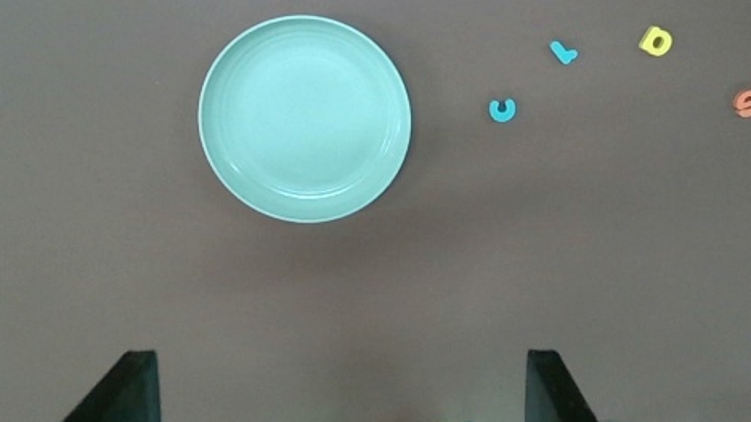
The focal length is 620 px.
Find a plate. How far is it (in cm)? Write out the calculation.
Location: (305, 106)
Opposite edges: (199, 119), (410, 119)
Apparent size = 410 − 199 = 211 px
True size ≈ 19.6 cm
Distance = focal length × true size / apparent size = 620 × 19.6 / 211 = 57.6 cm
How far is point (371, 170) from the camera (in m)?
0.602
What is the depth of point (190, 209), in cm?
62.6
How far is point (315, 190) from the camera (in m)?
0.613
